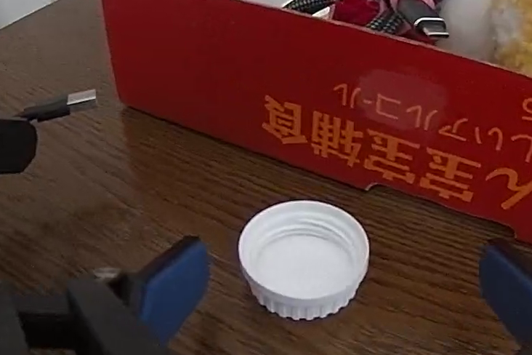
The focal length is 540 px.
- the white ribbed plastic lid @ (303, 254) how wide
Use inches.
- 1.6 inches
